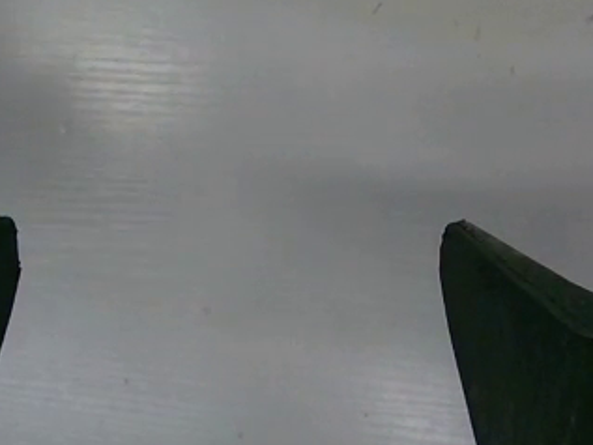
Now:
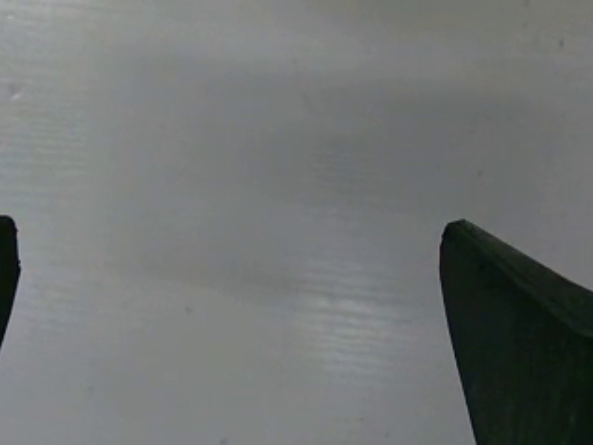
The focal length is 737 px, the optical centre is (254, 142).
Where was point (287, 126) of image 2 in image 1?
[281, 149]
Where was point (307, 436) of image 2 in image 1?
[316, 432]
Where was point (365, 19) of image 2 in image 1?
[340, 59]
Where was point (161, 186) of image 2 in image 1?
[180, 202]
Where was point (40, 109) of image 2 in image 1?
[83, 142]
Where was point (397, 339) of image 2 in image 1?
[391, 339]
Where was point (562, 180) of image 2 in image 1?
[527, 190]
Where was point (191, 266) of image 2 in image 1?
[207, 272]
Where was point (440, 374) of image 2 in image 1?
[434, 374]
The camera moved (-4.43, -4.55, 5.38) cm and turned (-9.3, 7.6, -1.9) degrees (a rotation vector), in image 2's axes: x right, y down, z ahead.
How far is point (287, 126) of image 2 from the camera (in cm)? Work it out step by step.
Match in image 1: (281, 149)
Lens distortion: small
With the camera's turn undone = (281, 149) rotated by (9.3, -7.6, 1.9) degrees = (184, 27)
Disparity in x = 184 - 287 = -103 px
Pixels from centre = 184 - 254 = -70 px
Depth = (focal length · move right - pixels from centre · move ahead) / disparity = (737 · (-4.43) - (-70) · 5.38) / (-103) = (-3264.91 - (-376.6)) / (-103) = -2888.31 / (-103) = 28.0 cm
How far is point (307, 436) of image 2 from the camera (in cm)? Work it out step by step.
Match in image 1: (316, 432)
Lens distortion: small
With the camera's turn undone = (316, 432) rotated by (9.3, -7.6, 1.9) degrees = (210, 301)
Disparity in y = 301 - 436 = -135 px
Pixels from centre = 301 - 142 = 159 px
Depth = (focal length · move down - pixels from centre · move ahead) / disparity = (737 · (-4.55) - 159 · 5.38) / (-135) = (-3353.35 - 855.42) / (-135) = -4208.77 / (-135) = 31.2 cm
